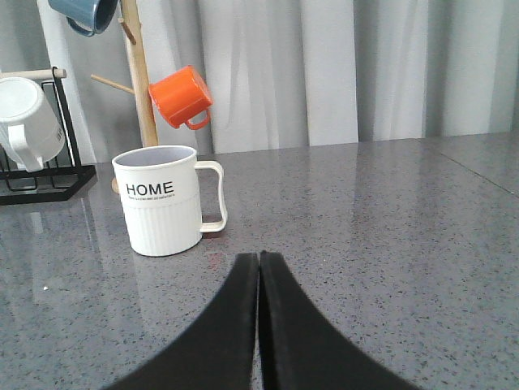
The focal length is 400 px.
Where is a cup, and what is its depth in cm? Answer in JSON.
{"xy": [157, 179], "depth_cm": 37.3}
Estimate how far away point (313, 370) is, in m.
0.060
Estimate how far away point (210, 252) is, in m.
0.405
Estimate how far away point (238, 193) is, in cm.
55.6
